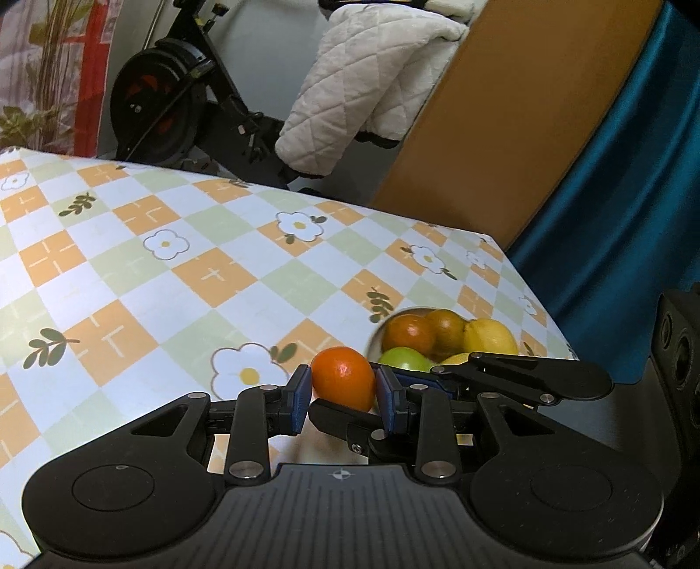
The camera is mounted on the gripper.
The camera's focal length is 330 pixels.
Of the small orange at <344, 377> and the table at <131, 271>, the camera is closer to the small orange.
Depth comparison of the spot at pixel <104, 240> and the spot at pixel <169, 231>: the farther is the spot at pixel <169, 231>.
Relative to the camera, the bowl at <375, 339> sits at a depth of 257 mm.
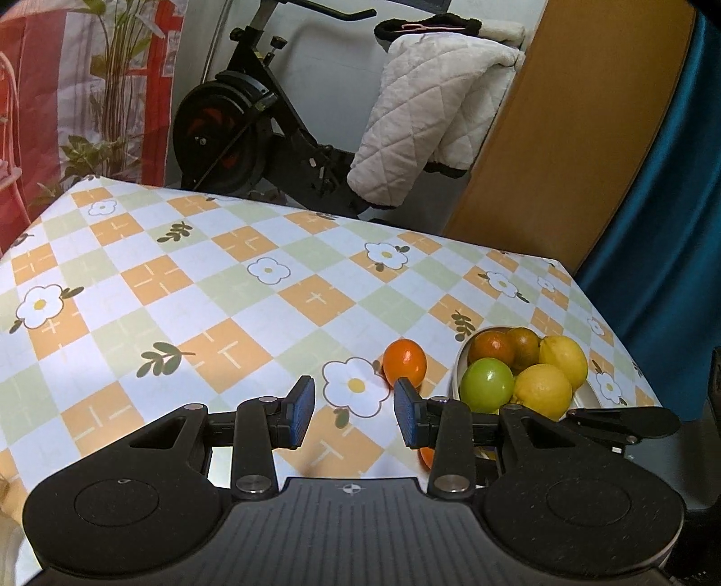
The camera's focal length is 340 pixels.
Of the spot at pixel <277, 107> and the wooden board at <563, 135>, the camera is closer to the wooden board at <563, 135>.
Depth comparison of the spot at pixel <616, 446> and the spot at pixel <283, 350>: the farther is the spot at pixel <283, 350>.
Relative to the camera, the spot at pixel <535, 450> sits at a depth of 64 mm.
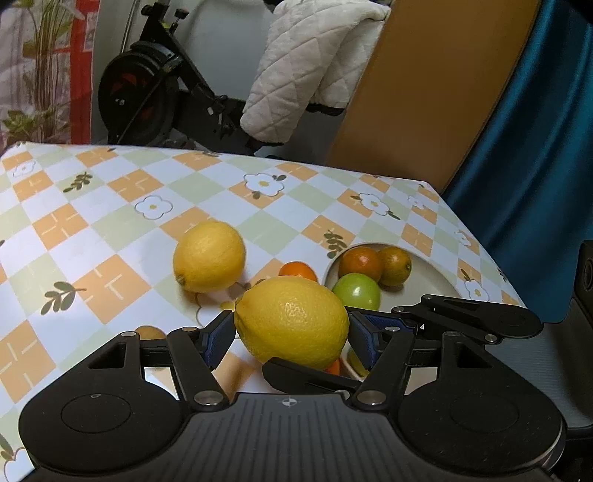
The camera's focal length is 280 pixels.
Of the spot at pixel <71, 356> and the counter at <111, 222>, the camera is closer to the spot at pixel <71, 356>.
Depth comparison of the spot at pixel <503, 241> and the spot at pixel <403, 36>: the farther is the spot at pixel <503, 241>.
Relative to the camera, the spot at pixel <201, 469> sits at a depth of 35 mm.
